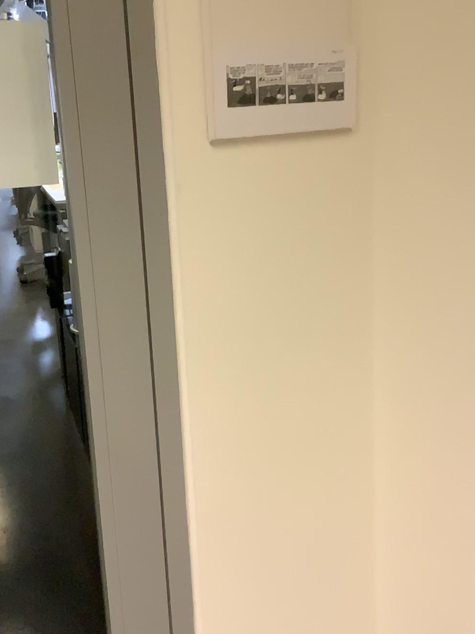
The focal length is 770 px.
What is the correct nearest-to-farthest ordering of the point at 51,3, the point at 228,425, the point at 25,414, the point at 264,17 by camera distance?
1. the point at 51,3
2. the point at 264,17
3. the point at 228,425
4. the point at 25,414

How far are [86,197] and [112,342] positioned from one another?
0.20m

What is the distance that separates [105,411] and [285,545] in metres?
0.37

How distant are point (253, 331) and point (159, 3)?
0.47 meters

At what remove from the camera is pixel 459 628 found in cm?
109

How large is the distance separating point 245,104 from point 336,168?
0.17 metres

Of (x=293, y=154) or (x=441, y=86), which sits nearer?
(x=441, y=86)

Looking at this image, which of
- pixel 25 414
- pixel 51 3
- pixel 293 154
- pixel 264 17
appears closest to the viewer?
pixel 51 3

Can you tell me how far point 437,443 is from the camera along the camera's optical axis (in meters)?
1.07

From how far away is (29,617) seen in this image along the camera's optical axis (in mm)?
2396

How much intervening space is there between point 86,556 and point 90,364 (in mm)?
1768

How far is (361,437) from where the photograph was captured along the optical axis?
124cm

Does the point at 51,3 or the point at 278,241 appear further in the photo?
the point at 278,241

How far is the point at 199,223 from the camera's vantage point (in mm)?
1043

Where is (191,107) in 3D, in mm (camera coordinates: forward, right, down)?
(994, -59, -274)

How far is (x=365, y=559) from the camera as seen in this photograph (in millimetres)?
1301

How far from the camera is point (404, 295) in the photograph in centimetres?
109

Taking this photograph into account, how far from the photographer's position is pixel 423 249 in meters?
1.03

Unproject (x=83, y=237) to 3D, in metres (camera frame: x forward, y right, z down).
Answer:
(1.02, -0.21, -0.11)

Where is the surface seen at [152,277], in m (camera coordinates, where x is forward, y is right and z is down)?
(1.07, -0.12, -0.05)

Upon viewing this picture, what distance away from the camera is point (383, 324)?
1.17 meters

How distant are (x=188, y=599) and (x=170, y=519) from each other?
0.44 ft
